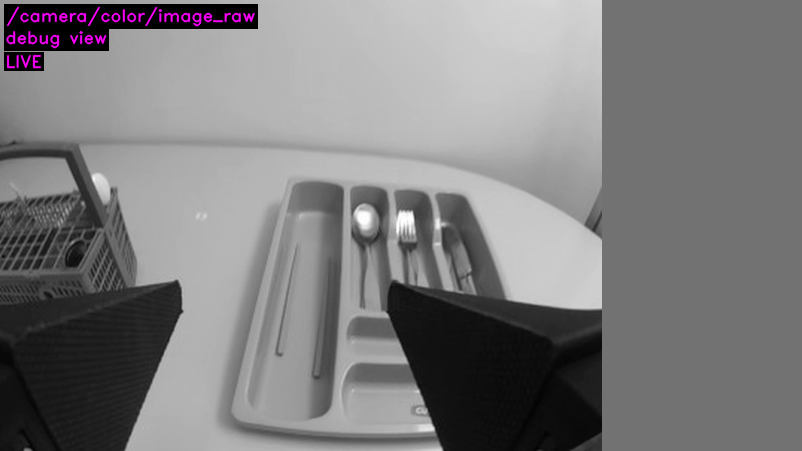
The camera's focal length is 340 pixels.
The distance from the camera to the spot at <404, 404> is 284mm.
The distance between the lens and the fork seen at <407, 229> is 476mm.
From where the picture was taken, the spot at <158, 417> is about 264mm away.
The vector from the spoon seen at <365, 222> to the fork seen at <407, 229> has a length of 63mm.
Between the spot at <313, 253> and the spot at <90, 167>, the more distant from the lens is the spot at <90, 167>.
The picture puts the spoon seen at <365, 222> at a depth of 478mm.
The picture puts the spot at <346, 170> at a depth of 652mm.
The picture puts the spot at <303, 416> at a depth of 277mm.
